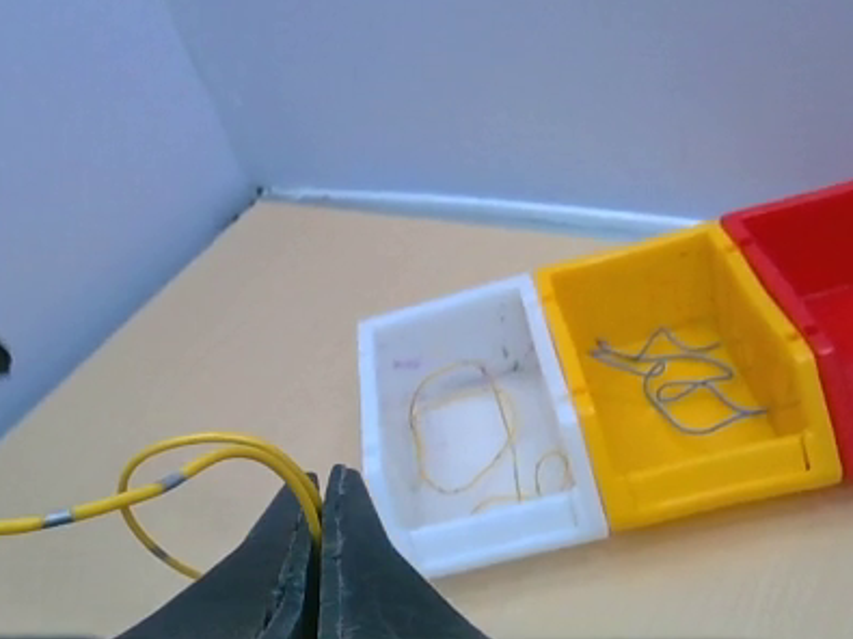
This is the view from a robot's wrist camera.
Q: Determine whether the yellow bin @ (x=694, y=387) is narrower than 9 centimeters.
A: no
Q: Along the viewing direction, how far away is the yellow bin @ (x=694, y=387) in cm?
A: 52.6
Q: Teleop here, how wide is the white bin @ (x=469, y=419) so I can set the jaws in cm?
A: 11.7
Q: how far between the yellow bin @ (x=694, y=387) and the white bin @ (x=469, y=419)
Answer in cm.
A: 14.4
